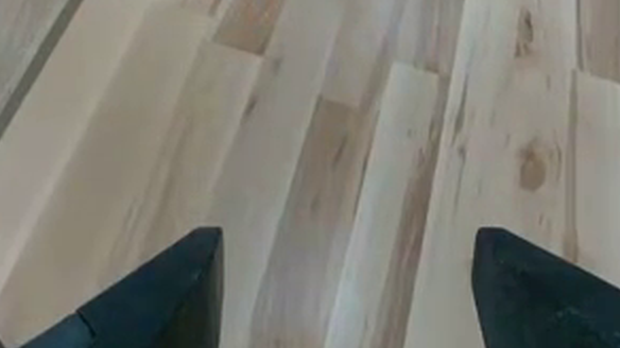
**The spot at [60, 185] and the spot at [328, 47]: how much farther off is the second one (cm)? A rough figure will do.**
8 cm

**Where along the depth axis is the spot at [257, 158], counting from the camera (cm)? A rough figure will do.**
44 cm

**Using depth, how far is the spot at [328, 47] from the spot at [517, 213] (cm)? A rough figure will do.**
17 cm

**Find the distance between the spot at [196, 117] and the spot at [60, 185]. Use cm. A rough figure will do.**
10 cm

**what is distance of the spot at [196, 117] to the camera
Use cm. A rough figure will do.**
45 cm

